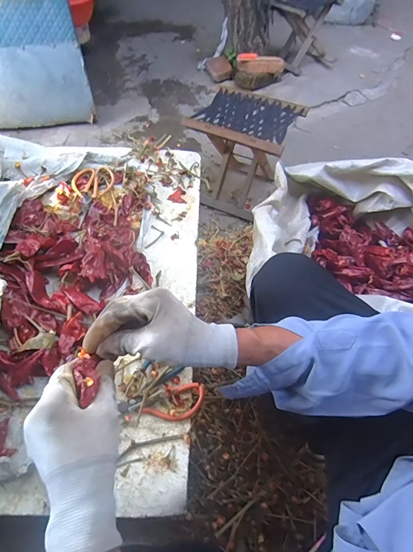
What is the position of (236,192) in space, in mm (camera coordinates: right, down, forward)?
(111, -310, 1198)

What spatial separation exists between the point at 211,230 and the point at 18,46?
1007mm

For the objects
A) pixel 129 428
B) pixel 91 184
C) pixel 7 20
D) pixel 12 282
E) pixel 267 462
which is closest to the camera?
pixel 129 428

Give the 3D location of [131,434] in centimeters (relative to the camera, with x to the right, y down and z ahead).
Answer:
(-11.1, 23.5, 47.8)

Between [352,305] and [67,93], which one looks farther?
[67,93]

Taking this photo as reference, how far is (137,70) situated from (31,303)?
63.52 inches

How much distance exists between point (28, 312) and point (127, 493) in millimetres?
322

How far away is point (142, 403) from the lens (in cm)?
49.4

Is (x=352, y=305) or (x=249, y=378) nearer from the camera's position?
(x=249, y=378)

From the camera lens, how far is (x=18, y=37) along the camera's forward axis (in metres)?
1.180

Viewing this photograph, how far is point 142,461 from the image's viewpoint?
0.459 metres

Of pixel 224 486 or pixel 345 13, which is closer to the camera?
pixel 224 486

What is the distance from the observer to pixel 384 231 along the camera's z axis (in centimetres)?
82.7

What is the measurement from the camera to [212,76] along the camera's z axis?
1620mm

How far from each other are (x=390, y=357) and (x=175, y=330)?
227 mm

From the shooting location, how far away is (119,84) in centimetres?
169.1

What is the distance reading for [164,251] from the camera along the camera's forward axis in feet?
2.223

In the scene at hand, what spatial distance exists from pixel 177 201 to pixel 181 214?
1.62 inches

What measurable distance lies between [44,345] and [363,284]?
26.57 inches

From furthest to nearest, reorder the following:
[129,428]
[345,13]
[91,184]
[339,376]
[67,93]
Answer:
[345,13] → [67,93] → [91,184] → [129,428] → [339,376]

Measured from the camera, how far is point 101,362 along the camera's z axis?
337 mm

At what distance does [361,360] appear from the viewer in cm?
34.0

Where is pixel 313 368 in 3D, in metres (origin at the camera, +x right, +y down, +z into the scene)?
(0.117, 0.101, 0.348)
